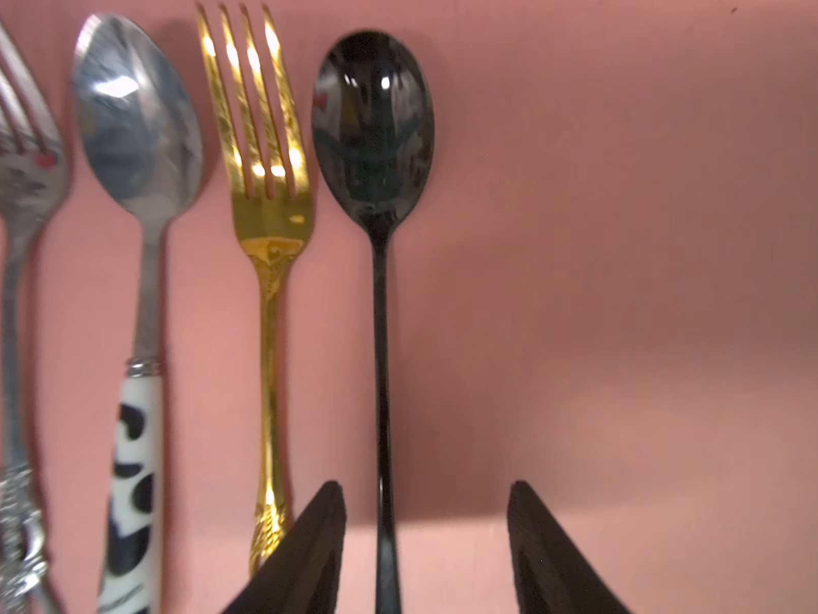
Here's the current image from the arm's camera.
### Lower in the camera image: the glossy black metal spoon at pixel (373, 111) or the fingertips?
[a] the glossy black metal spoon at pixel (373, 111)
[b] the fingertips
b

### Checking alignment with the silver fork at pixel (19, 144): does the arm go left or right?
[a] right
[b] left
b

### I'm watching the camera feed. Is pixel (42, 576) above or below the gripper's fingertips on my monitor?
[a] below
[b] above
a

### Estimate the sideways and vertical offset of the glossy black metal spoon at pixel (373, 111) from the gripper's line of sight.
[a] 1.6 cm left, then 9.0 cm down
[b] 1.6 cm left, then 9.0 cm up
b

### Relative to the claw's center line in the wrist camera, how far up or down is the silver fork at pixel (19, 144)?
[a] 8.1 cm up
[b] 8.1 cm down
a

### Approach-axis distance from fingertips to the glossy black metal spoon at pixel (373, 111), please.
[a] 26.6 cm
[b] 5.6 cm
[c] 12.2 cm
b

